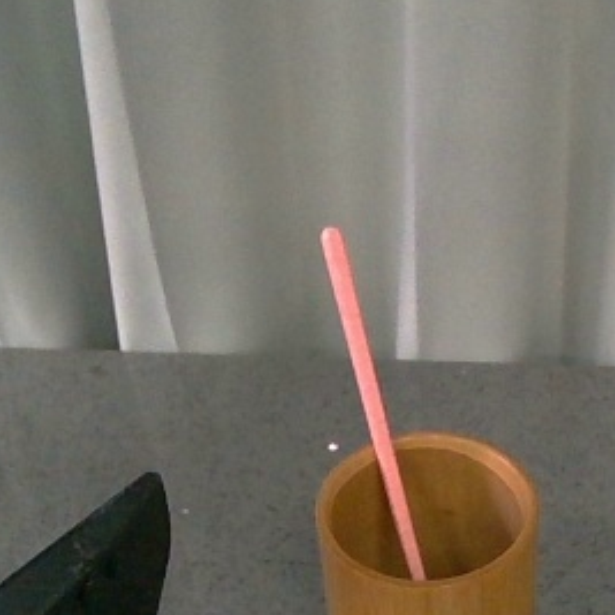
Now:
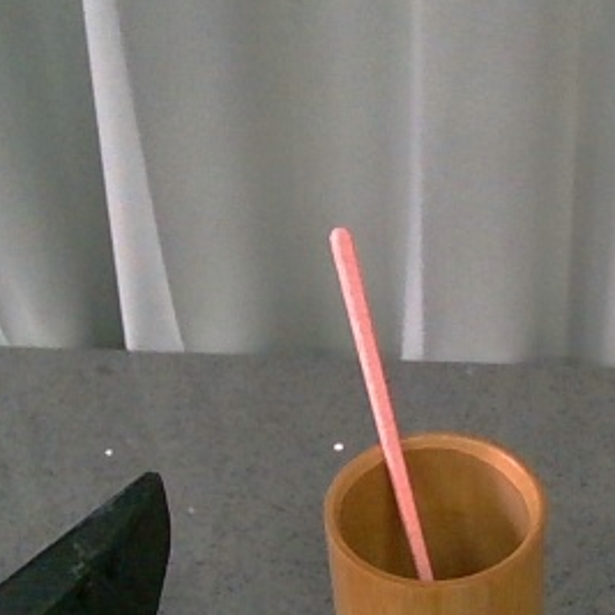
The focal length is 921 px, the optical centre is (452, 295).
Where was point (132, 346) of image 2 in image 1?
[126, 347]
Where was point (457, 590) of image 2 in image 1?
[448, 590]
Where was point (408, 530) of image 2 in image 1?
[400, 530]
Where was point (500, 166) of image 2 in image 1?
[494, 165]
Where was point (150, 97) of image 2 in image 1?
[143, 97]
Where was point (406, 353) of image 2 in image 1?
[400, 352]
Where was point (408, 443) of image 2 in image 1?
[401, 443]
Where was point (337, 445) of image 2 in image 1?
[331, 445]
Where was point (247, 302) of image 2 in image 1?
[241, 302]
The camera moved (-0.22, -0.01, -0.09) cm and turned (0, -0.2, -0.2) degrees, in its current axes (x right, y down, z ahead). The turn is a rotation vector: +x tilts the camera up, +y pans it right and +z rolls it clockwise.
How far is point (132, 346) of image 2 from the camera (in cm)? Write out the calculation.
Same point in image 1: (126, 347)
Lens distortion: small
Corrected for the turn = (126, 347) rotated by (0, 0.2, 0.2) degrees = (129, 346)
Disparity in x = 129 - 132 = -3 px, too small to triangulate
Estimated depth ≈ 67.2 cm
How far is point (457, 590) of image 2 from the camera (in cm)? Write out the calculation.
Same point in image 1: (448, 590)
Lens distortion: small
Corrected for the turn = (448, 590) rotated by (0, 0.2, 0.2) degrees = (450, 590)
Disparity in x = 450 - 457 = -7 px, too small to triangulate
Estimated depth ≈ 30.8 cm
